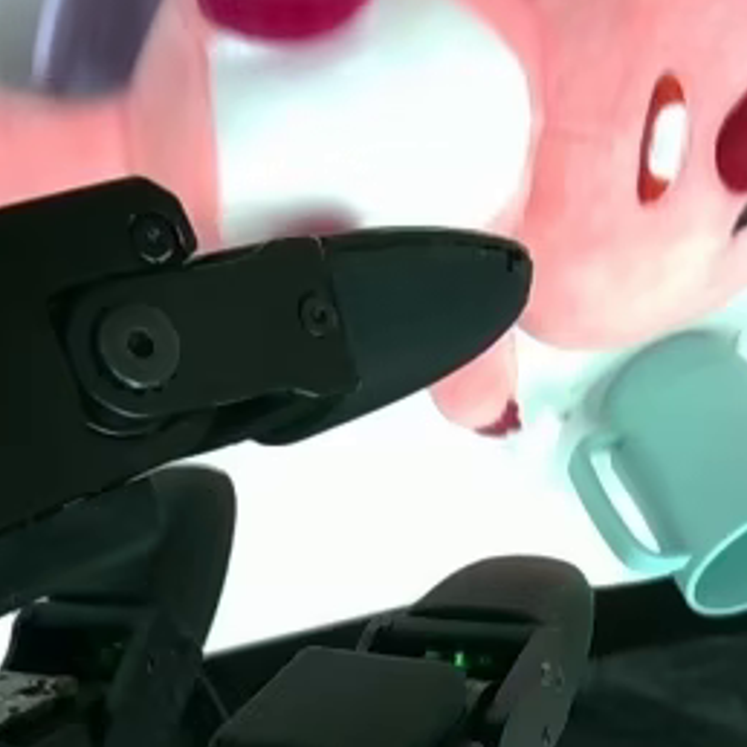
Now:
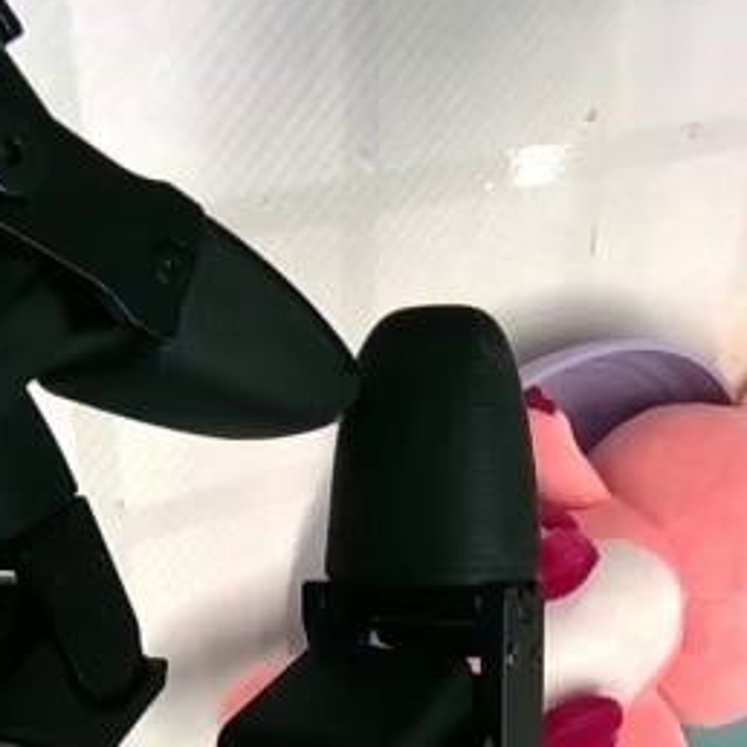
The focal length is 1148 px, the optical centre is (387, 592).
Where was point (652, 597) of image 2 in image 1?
[475, 103]
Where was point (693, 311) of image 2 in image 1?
out of view
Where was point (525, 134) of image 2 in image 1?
out of view
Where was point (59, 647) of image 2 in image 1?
moved
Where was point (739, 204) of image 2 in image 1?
out of view
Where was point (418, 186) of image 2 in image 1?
out of view
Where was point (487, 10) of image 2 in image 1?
out of view
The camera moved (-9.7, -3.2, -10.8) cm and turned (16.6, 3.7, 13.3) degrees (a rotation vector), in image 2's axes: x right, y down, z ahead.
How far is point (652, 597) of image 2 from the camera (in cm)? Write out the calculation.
Match in image 1: (475, 103)
Lens distortion: small
Without the rotation = (475, 103) rotated by (-16.6, -3.7, -13.3) degrees = (328, 461)
Parallax in x = 328 − 652 = -324 px
Pixels from centre = 328 − 387 = -59 px
Depth = (focal length × move right − pixels from centre × move ahead) ÷ parallax = (1148 × (-9.7) − (-59) × (-10.8)) ÷ (-324) = (-11135.6 − 637.2) ÷ (-324) = -11772.8 ÷ (-324) = 36.3 cm
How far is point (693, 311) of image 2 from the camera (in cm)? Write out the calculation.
Match in image 1: out of view, so can't triangulate
Estimated depth ≈ 44.1 cm
